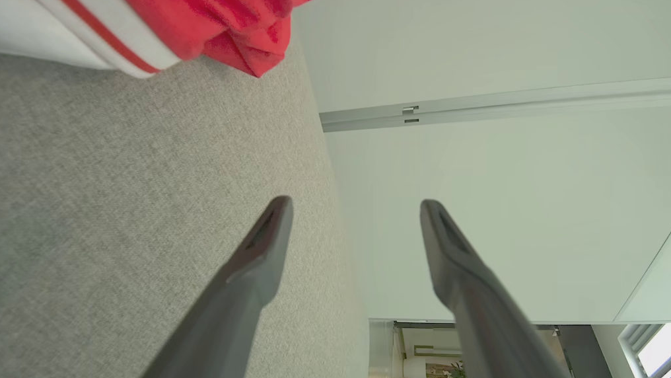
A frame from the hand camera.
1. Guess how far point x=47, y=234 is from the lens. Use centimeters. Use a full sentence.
Point x=47, y=234 is at a depth of 9.9 centimeters.
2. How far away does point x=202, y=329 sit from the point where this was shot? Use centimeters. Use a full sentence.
Looking through the camera, point x=202, y=329 is about 6.4 centimeters away.
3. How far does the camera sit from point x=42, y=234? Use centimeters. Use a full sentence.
Point x=42, y=234 sits 9.8 centimeters from the camera.
